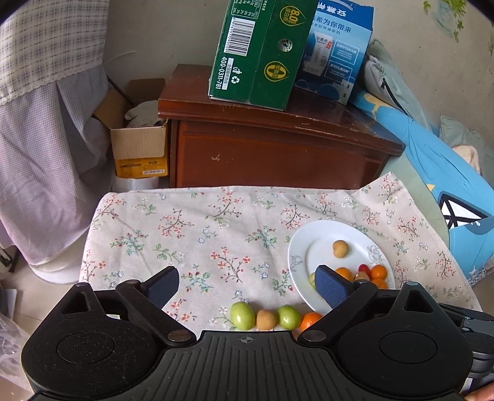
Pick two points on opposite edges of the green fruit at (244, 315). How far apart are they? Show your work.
Actual size ≈ 3.0 cm
Endpoints: (229, 317), (255, 315)
Size in pixels = √((255 - 229)² + (317 - 315)²) = 26 px
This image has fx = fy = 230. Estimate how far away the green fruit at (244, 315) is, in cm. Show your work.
Distance = focal length × actual size / size in pixels = 230 × 3.0 / 26 = 26.5 cm
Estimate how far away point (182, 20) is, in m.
0.482
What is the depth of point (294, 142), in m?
0.381
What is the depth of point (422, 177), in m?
0.375
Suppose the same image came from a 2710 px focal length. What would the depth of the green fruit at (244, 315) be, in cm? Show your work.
Distance = focal length × actual size / size in pixels = 2710 × 3.0 / 26 = 312.7 cm
